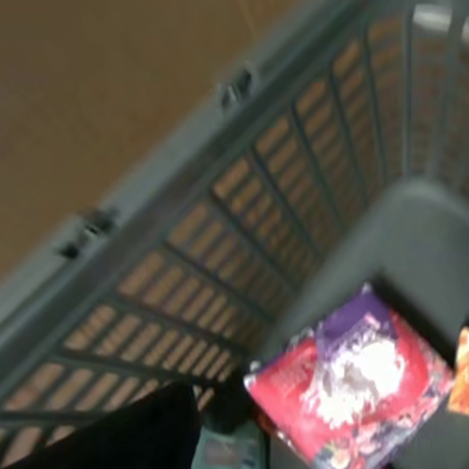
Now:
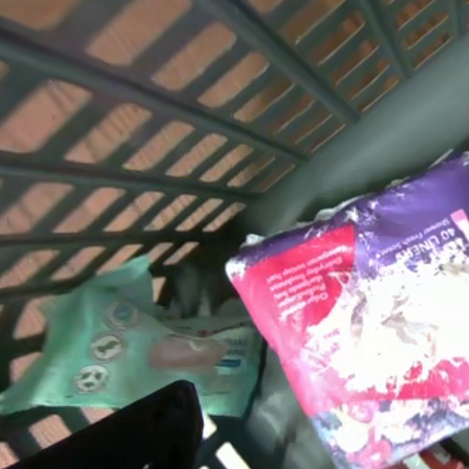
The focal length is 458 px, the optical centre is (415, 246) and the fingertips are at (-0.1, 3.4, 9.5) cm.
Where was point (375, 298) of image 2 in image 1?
[333, 370]
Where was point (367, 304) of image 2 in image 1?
[329, 374]
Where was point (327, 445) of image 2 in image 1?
out of view
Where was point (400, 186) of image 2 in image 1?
[333, 313]
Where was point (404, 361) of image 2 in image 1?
[359, 402]
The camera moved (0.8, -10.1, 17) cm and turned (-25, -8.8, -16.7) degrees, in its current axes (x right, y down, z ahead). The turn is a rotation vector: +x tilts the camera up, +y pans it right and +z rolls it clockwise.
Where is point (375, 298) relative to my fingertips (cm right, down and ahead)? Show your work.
Match in image 1: (333, 370)
Lens distortion: small
Corrected for the turn = (333, 370) rotated by (25, 8.8, 16.7) degrees = (403, 151)
Parallax in y = 151 - 298 = -147 px
Pixels from centre = 151 - 246 = -95 px
Depth = (focal length * move down - pixels from centre * move ahead) / parallax = (458 * (-10.1) - (-95) * 17) / (-147) = (-4625.8 - (-1615)) / (-147) = -3010.8 / (-147) = 20.5 cm
Right of the camera = (x - centre x) * depth / focal length = (375 - 415) * 20.5 / 458 = -1.8 cm
Down from the camera = (y - centre y) * depth / focal length = (298 - 246) * 20.5 / 458 = 2.3 cm
From the fingertips = (right, down, depth) - fingertips = (-1.8, 2.3, 20.5) - (-0.1, 3.4, 9.5) = (-1.7, -1.1, 11.0) cm
If I closed now, would that point be between the fingertips? no
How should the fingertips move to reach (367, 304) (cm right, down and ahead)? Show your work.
Match in image 1: (329, 374)
Lens distortion: small
Corrected for the turn = (329, 374) rotated by (25, 8.8, 16.7) degrees = (398, 153)
Parallax in y = 153 - 304 = -151 px
Pixels from centre = 153 - 246 = -93 px
Depth = (focal length * move down - pixels from centre * move ahead) / parallax = (458 * (-10.1) - (-93) * 17) / (-151) = (-4625.8 - (-1581)) / (-151) = -3044.8 / (-151) = 20.2 cm
Right of the camera = (x - centre x) * depth / focal length = (367 - 415) * 20.2 / 458 = -2.1 cm
Down from the camera = (y - centre y) * depth / focal length = (304 - 246) * 20.2 / 458 = 2.6 cm
From the fingertips = (right, down, depth) - fingertips = (-2.1, 2.6, 20.2) - (-0.1, 3.4, 9.5) = (-2.0, -0.8, 10.7) cm
If I closed now, would that point be between the fingertips? no
